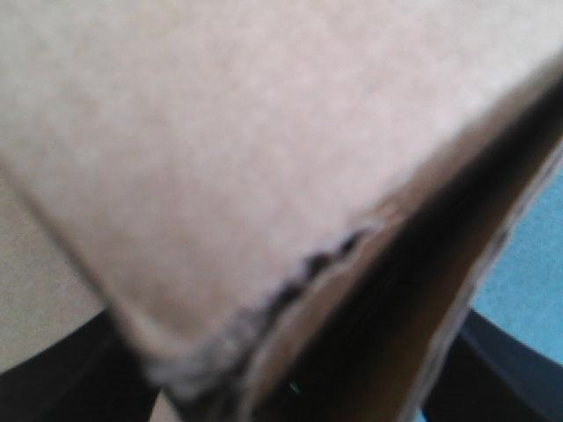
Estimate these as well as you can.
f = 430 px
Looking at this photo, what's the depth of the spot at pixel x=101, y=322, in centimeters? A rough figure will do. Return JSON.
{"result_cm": 9}
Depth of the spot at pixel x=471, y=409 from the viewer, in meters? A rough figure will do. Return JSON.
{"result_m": 0.08}
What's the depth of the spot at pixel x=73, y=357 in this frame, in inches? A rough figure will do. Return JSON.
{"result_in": 3}
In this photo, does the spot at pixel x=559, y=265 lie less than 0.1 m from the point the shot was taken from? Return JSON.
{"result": false}
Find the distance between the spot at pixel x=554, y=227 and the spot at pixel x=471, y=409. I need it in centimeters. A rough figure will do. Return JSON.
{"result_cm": 18}
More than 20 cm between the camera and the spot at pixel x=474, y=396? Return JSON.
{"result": false}
